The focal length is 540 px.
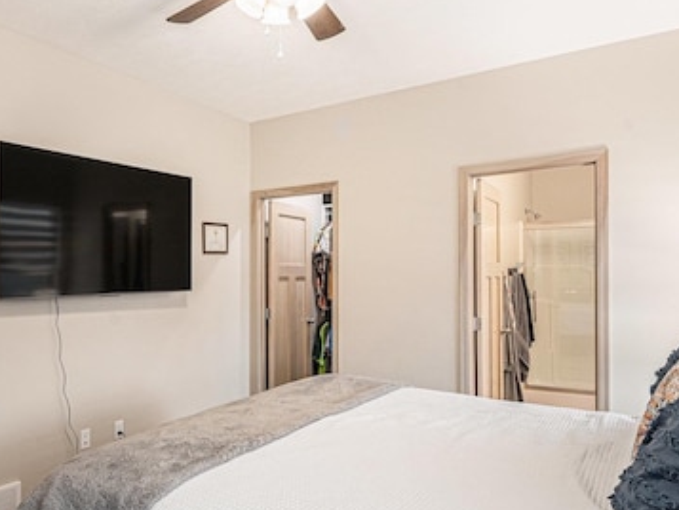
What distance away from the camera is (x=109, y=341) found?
313cm

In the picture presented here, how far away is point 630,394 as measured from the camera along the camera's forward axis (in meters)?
3.22

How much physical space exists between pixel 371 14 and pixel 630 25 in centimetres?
132

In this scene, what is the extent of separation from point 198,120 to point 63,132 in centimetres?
119

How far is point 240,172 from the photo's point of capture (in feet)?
14.2

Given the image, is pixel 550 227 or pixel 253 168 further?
pixel 550 227

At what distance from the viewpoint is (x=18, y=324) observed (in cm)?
258

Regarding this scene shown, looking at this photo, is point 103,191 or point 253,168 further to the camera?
point 253,168

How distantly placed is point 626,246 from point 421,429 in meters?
1.77

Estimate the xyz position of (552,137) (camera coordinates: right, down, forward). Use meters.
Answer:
(1.17, -0.66, 3.44)

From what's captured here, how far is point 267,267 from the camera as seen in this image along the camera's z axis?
4.40 m

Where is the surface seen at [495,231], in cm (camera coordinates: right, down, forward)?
(112, -17, 443)

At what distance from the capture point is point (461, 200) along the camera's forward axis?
11.9 ft

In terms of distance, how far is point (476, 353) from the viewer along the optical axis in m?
3.62

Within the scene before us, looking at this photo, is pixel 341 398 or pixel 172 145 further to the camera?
pixel 172 145

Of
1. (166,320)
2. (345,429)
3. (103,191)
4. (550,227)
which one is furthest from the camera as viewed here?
(550,227)

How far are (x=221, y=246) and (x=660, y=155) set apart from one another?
2.71m

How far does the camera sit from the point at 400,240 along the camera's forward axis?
383 cm

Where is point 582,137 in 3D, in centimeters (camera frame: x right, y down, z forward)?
(130, -64, 337)

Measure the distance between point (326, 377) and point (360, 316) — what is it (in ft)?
3.34

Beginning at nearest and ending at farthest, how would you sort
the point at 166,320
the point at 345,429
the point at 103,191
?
1. the point at 345,429
2. the point at 103,191
3. the point at 166,320

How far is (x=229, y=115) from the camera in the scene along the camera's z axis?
13.7ft

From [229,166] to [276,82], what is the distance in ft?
2.88
